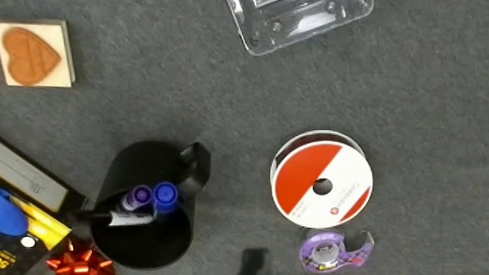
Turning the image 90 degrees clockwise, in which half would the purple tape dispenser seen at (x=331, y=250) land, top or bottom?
Bottom
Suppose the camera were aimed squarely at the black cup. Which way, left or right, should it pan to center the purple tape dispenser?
Right
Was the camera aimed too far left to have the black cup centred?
No
